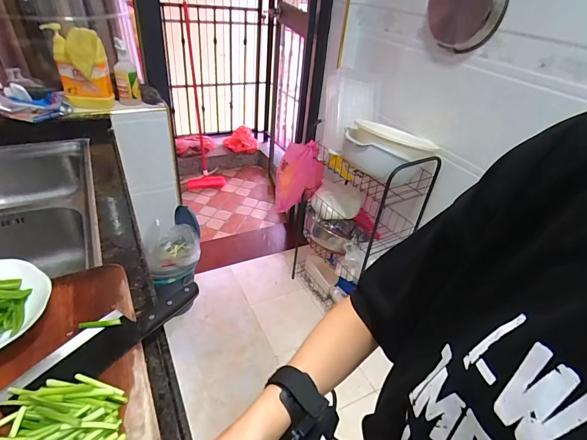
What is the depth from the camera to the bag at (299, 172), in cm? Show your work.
Edges: (289, 144), (289, 209)
True size across the line of sight ≈ 27.9 cm
Size in pixels = 209 − 144 = 65 px
Focal length ≈ 350 px
Depth = focal length × true size / size in pixels = 350 × 27.9 / 65 = 150.2 cm
